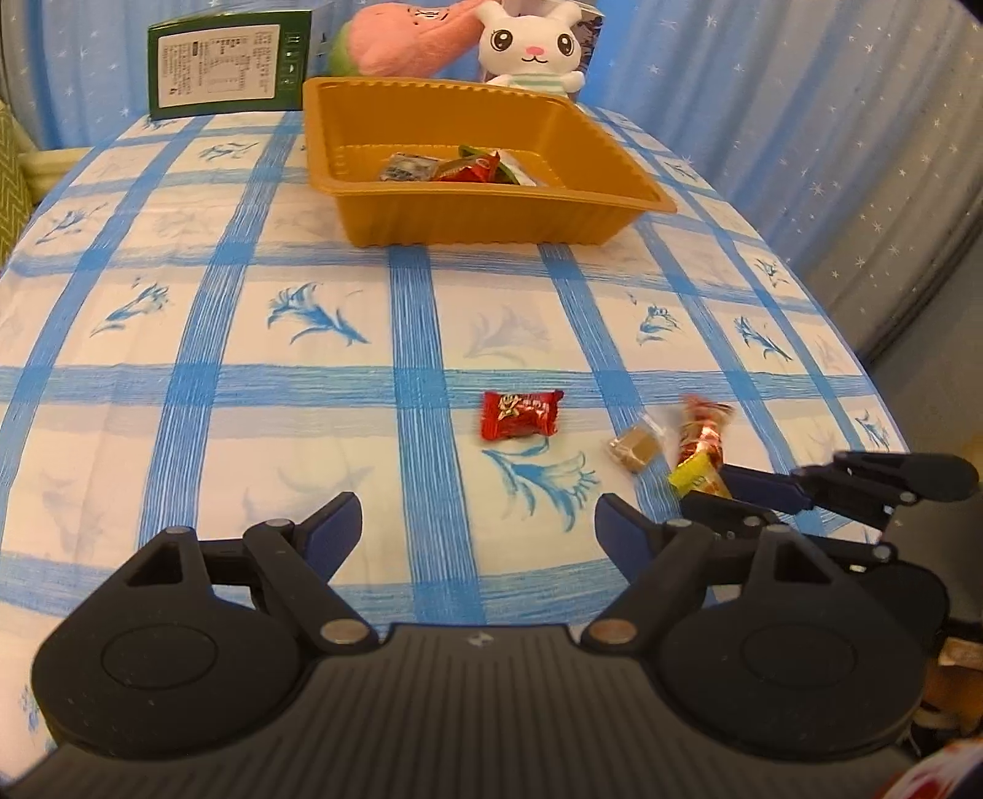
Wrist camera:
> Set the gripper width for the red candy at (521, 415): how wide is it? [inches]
0.8in
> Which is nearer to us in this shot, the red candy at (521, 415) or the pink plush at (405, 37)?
the red candy
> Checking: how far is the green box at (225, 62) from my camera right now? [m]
0.354m
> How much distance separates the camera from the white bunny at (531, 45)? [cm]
41.2cm
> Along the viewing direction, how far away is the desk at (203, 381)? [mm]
203mm
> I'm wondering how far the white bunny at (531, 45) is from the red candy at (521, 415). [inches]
17.7in
